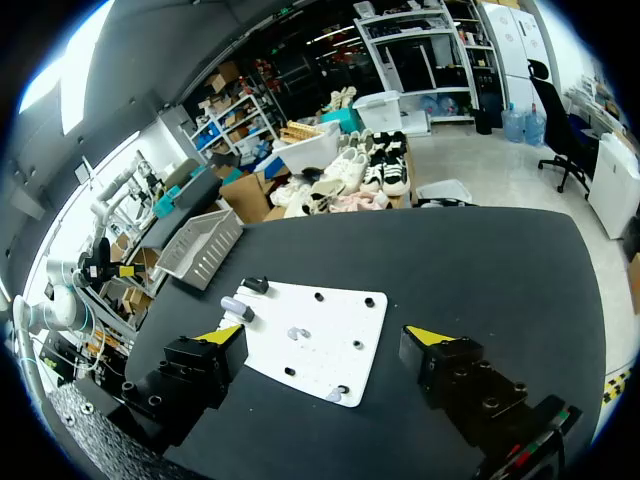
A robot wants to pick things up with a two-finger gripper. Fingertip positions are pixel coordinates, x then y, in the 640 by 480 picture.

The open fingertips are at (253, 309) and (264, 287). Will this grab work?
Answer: No

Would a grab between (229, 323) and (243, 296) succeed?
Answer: Yes

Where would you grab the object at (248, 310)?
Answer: [[235, 322], [246, 301]]

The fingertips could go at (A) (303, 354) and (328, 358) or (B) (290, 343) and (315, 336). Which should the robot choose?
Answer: B

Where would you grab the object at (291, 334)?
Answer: [[299, 350], [303, 324]]

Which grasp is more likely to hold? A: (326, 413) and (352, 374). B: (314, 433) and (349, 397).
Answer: A

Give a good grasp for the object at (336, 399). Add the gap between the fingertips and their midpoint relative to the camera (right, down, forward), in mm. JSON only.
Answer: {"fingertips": [[323, 411], [353, 375]], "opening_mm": 59, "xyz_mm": [17, 171, 210]}

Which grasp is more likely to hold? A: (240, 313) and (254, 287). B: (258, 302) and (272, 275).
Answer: B

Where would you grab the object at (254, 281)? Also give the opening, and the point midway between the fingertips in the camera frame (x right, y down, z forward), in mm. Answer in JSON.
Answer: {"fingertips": [[250, 301], [267, 274]], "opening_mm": 63, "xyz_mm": [-123, 70, 381]}

